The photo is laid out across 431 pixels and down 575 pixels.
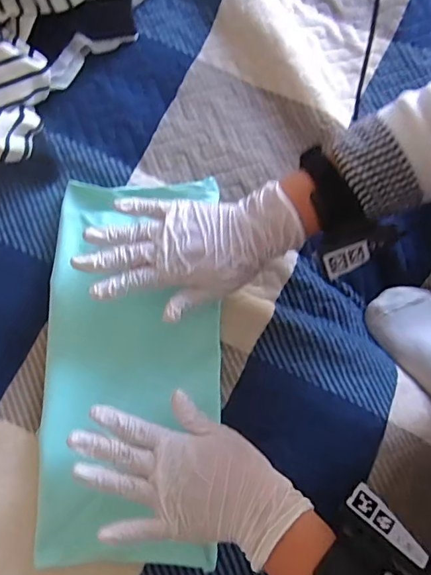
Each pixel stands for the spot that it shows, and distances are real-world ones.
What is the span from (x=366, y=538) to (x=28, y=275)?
0.375m

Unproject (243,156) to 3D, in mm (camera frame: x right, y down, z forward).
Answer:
(27, -140, 511)

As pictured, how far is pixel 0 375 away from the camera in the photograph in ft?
1.432

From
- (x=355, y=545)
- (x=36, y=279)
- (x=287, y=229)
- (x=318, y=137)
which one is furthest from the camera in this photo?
(x=318, y=137)

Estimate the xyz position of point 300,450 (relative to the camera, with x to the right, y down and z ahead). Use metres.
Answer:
(0.077, 0.152, 0.449)

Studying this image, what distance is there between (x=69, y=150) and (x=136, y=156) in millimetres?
71

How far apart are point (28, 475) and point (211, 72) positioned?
0.458 m

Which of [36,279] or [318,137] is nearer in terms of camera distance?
[36,279]

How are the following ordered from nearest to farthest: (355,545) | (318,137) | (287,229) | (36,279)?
(355,545) < (287,229) < (36,279) < (318,137)

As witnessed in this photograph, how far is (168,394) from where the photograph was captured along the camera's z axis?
0.450 m

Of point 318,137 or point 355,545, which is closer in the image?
point 355,545

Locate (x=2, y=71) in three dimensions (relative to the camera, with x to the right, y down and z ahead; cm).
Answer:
(-20.8, -20.9, 44.2)

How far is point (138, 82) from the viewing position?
1.710 feet

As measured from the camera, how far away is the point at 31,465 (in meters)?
0.424

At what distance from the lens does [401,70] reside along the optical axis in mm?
547

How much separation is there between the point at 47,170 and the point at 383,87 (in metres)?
0.380

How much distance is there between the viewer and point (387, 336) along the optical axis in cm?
52.9

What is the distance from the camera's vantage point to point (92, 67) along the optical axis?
517mm

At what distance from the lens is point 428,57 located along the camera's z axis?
1.790ft

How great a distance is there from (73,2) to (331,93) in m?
0.280

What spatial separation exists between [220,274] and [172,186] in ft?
0.403

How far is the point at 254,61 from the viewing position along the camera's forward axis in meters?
0.525
